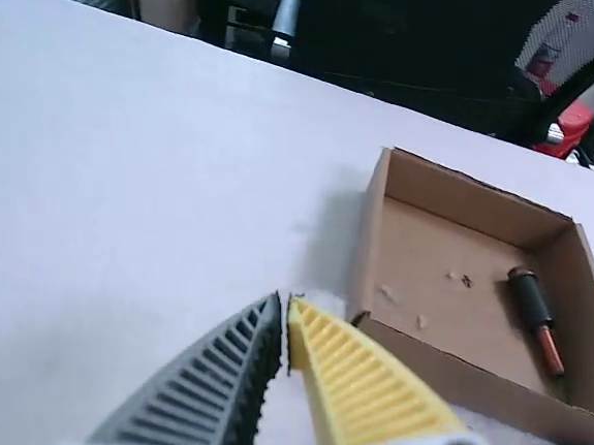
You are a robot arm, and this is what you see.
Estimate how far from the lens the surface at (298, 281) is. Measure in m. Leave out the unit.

0.281

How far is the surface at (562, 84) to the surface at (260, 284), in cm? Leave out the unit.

56.6

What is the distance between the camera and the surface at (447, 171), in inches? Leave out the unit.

12.7

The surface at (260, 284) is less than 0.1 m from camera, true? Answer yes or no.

no

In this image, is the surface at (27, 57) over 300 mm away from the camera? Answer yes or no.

yes

